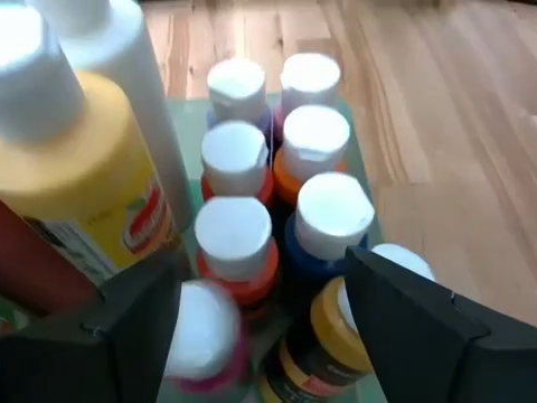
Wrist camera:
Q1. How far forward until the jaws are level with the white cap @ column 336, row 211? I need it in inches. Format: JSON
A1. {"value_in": 0.9}

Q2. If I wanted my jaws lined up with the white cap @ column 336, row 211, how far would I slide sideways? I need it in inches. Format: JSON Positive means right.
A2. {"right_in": 1.0}

